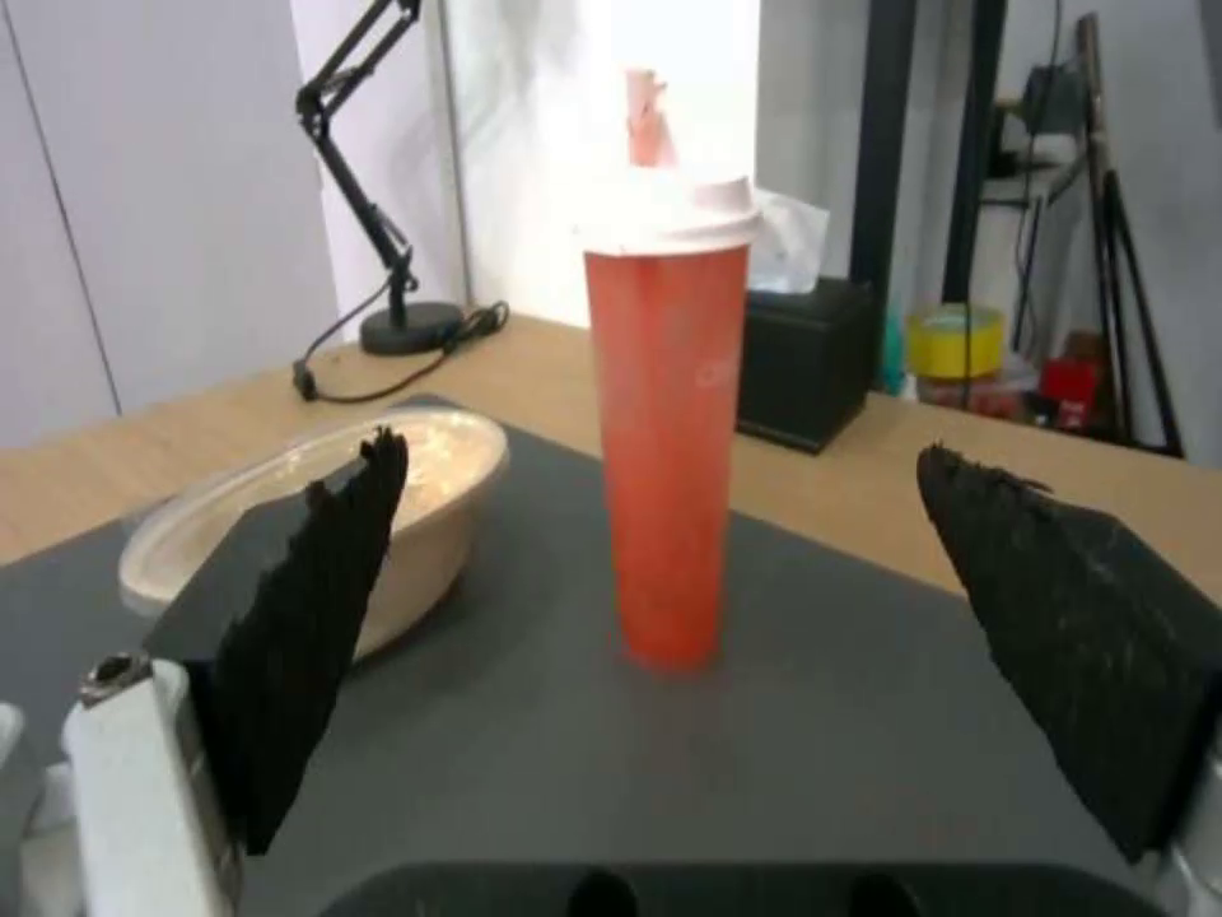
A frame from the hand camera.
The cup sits 257mm from the camera.
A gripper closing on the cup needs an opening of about 66mm.
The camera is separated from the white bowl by 425mm.
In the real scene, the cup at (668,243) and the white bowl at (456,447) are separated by 221mm, point to point.
